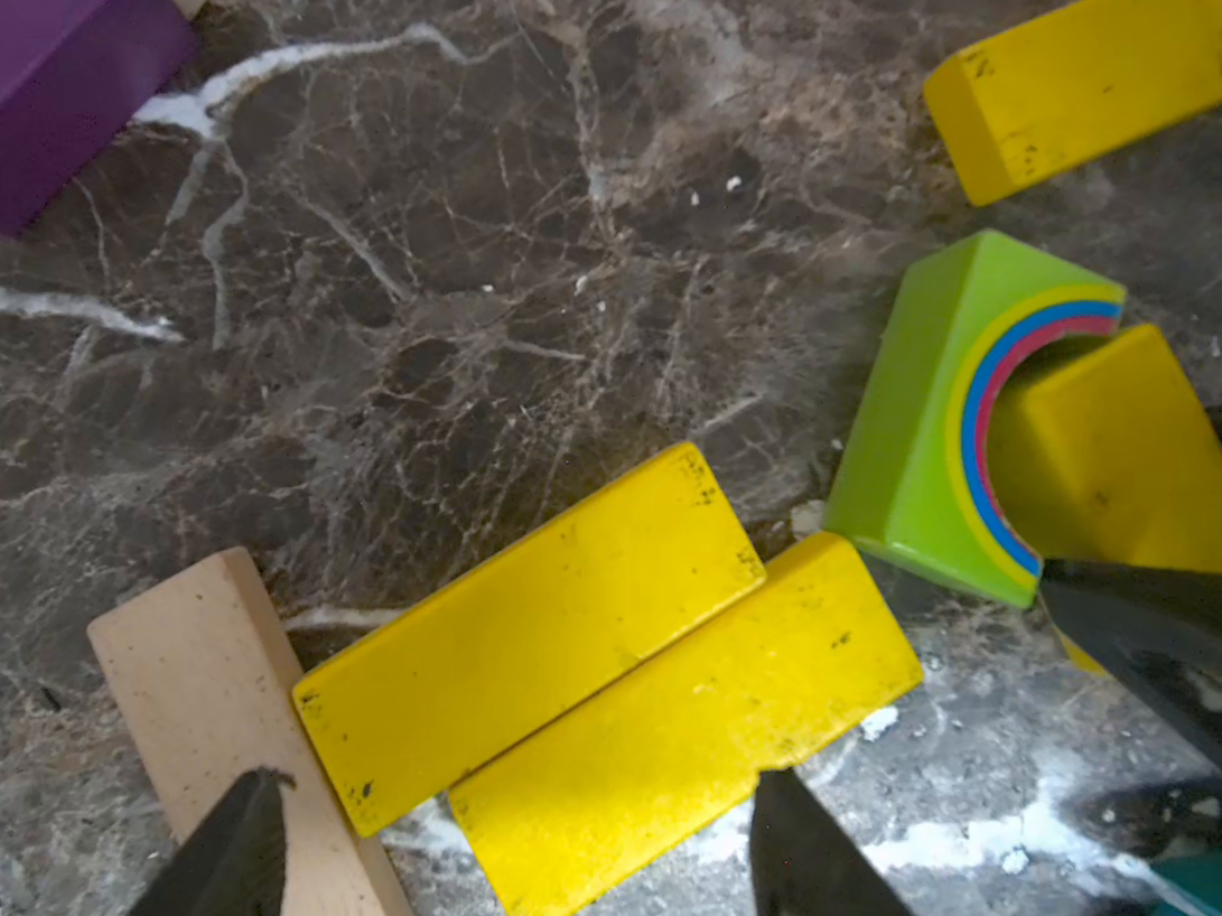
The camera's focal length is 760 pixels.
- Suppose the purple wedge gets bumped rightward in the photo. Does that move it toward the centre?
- Yes.
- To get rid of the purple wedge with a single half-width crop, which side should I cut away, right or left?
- Left.
